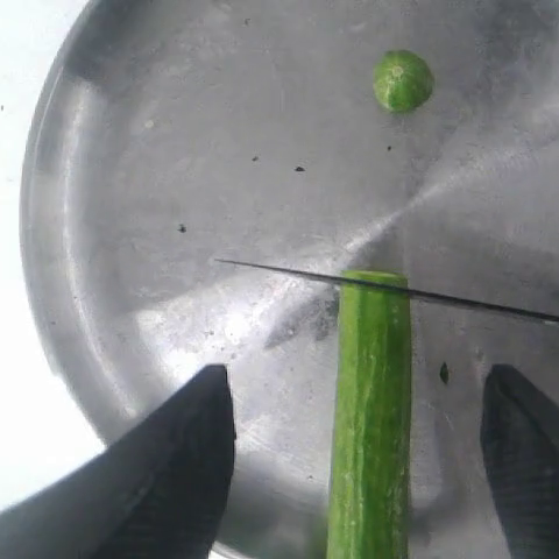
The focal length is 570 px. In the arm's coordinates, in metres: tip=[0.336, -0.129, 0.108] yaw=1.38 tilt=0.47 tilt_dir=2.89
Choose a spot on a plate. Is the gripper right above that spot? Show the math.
Plate: at (99, 175)
Spot straight below the gripper: (349, 370)
Offset right in the picture ≈ -0.087 m
Offset up in the picture ≈ 0.067 m
Picture right, in the arm's axes = (cos(yaw), sin(yaw)) = (cos(1.38), sin(1.38)) = (0.190, 0.982)
Picture up, in the arm's axes = (-sin(yaw), cos(yaw)) = (-0.982, 0.190)
Move = offset right · picture right + offset up · picture up = -0.087 · (0.190, 0.982) + 0.067 · (-0.982, 0.190) = (-0.082, -0.073) m
Target = tip + move = (0.336, -0.129) + (-0.082, -0.073) = (0.254, -0.202) m
Length of the move = √((-0.082)² + (-0.073)²) = 0.110 m
Lined up (within 0.02 m)? 0.110 ≥ 0.02, so no
